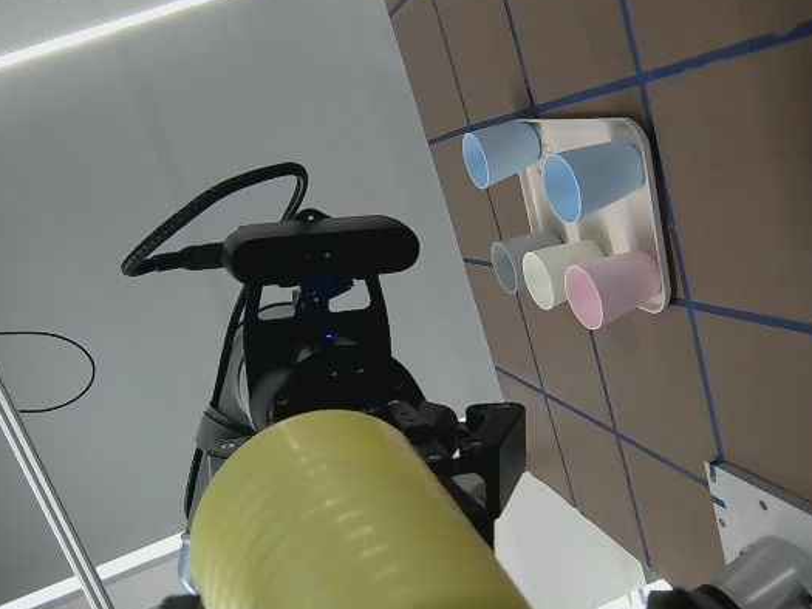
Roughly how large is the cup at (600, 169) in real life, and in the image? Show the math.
True size: about 10.3 cm
Edge pixels: (548, 196), (638, 151)
Size in pixels = sqrt((638 - 548)^2 + (196 - 151)^2) = 101 px
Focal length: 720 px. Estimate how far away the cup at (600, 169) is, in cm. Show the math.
Depth = focal length * true size / size in pixels = 720 * 10.3 / 101 = 73.4 cm
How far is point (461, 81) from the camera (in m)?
1.127
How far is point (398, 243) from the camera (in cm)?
32.3
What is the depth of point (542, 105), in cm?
91.1
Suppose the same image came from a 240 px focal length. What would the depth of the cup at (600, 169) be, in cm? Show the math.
Depth = focal length * true size / size in pixels = 240 * 10.3 / 101 = 24.5 cm
